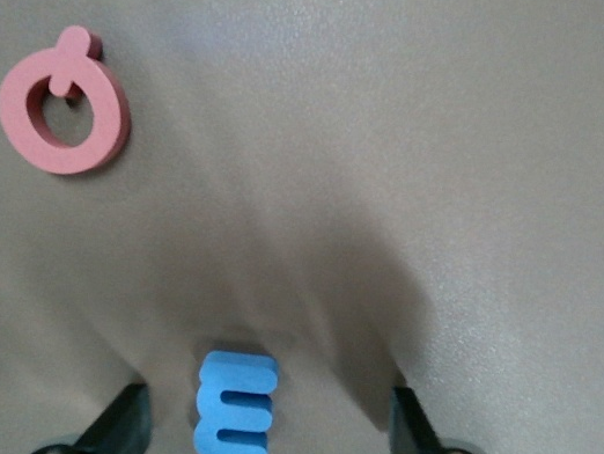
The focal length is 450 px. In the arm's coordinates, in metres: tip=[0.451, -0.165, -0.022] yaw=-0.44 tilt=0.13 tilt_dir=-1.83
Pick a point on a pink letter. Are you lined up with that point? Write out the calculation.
Pink letter: pixel (61, 115)
Where the gripper would land: (271, 412)
Offset right in the image: about -0.055 m
Offset up in the image: about 0.105 m
Image right, in the arm's axes = (cos(yaw), sin(yaw)) = (cos(-0.44), sin(-0.44)) = (0.905, -0.426)
Image up, in the arm's axes = (-sin(yaw), cos(yaw)) = (0.426, 0.905)
Move = offset right * image right + offset up * image up = -0.055 * (0.905, -0.426) + 0.105 * (0.426, 0.905) = (-0.005, 0.118) m
New position = tip + move = (0.451, -0.165) + (-0.005, 0.118) = (0.446, -0.047) m
Distance to move = sqrt((-0.005)^2 + 0.118^2) = 0.118 m
Lined up (within 0.02 m)? 0.118 >= 0.02, so no
